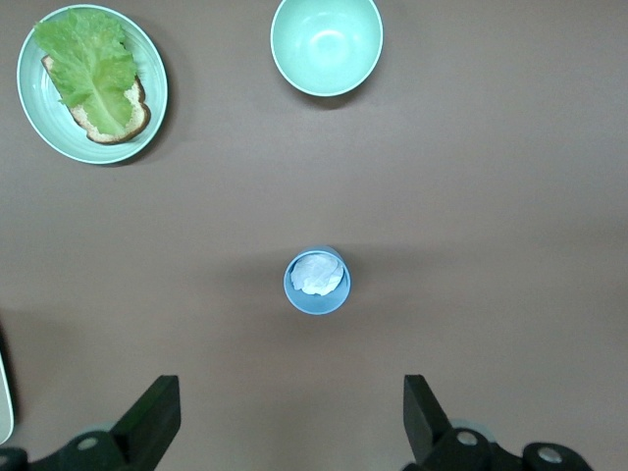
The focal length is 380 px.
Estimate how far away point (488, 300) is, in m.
0.553
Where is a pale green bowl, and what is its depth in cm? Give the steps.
Location: (326, 41)
Edges: (271, 48), (381, 48)
Size in pixels = 381 - 271 = 110 px
Actual size ~ 13.5 cm
Depth = focal length * actual size / size in pixels = 380 * 13.5 / 110 = 46.6 cm
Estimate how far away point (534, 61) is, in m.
0.499
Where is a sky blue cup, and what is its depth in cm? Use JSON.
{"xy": [315, 304], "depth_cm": 51.2}
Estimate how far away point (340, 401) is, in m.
0.587
